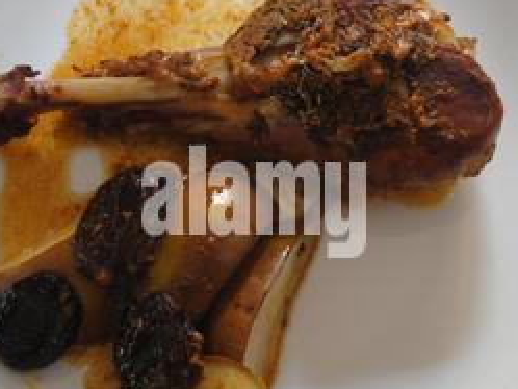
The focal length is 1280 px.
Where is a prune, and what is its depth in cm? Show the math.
Location: (115, 234)
Endpoints: (109, 286), (123, 171)
Apparent size = √((123 − 109)² + (286 − 171)²) = 116 px
True size ≈ 4.2 cm
Distance = focal length × true size ÷ apparent size = 1280 × 4.2 ÷ 116 = 46.3 cm
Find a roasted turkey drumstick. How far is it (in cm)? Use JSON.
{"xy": [290, 88], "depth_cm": 47.8}
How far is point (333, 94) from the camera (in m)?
0.474
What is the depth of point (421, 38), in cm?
47.6
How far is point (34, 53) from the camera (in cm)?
52.2
